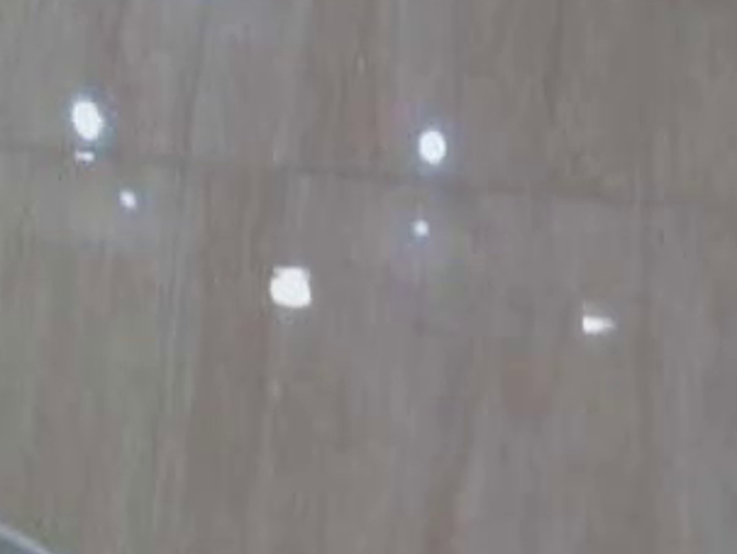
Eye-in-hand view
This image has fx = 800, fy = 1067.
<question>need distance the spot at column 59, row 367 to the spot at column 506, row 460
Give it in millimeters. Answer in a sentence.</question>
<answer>The estimated distance from the spot at column 506, row 460 to the spot at column 59, row 367 is 345 mm.</answer>
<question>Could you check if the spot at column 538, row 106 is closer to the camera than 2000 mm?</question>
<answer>Yes</answer>
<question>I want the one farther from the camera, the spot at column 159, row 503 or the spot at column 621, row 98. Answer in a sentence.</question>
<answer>Between the spot at column 159, row 503 and the spot at column 621, row 98, the one lying at greater depth is the spot at column 621, row 98.</answer>
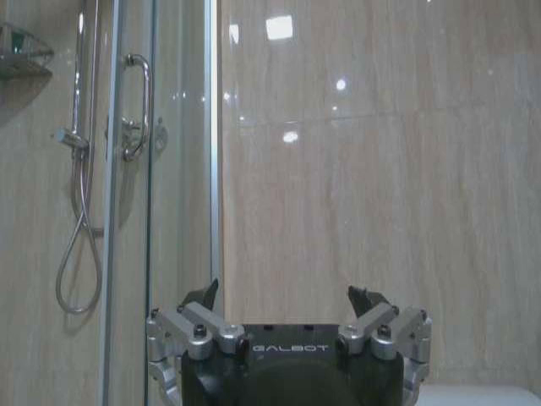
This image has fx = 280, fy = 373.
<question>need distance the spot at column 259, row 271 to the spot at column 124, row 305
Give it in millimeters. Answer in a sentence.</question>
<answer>The estimated distance from the spot at column 124, row 305 to the spot at column 259, row 271 is 465 mm.</answer>
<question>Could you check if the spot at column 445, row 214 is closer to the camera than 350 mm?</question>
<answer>No</answer>
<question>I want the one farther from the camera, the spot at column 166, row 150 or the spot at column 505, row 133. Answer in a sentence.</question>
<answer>Between the spot at column 166, row 150 and the spot at column 505, row 133, the one lying at greater depth is the spot at column 505, row 133.</answer>
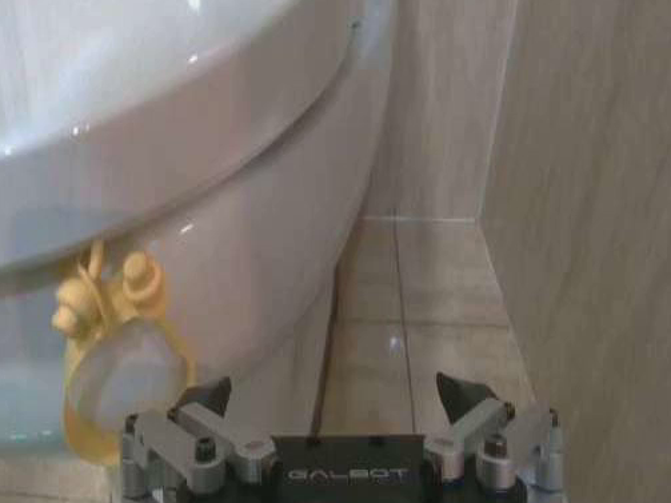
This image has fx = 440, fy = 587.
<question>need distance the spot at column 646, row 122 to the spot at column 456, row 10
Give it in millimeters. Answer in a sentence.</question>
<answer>The estimated distance from the spot at column 456, row 10 to the spot at column 646, row 122 is 386 mm.</answer>
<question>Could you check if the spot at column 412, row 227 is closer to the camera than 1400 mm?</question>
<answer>Yes</answer>
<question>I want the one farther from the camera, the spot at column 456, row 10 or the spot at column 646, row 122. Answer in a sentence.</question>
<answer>Between the spot at column 456, row 10 and the spot at column 646, row 122, the one lying at greater depth is the spot at column 456, row 10.</answer>
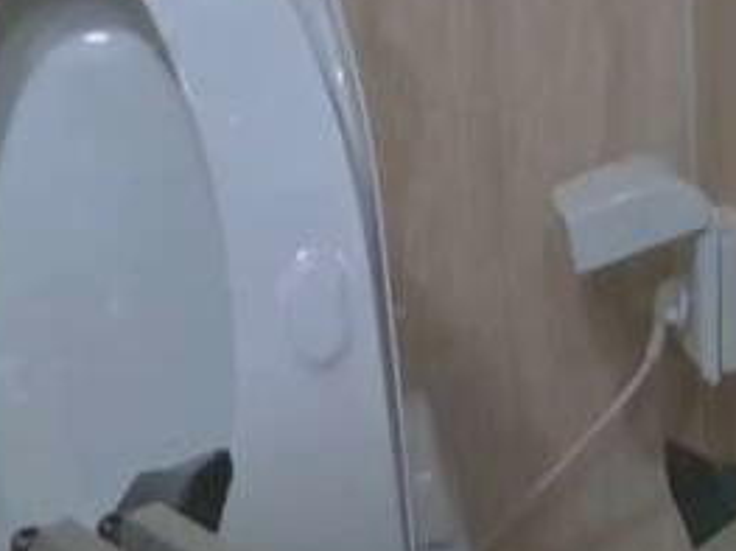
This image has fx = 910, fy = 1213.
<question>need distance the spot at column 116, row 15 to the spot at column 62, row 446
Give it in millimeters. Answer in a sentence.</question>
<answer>The estimated distance from the spot at column 62, row 446 to the spot at column 116, row 15 is 200 mm.</answer>
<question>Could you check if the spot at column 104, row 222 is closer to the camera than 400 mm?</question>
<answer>No</answer>
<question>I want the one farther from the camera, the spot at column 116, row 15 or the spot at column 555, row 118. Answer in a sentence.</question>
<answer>Between the spot at column 116, row 15 and the spot at column 555, row 118, the one lying at greater depth is the spot at column 555, row 118.</answer>
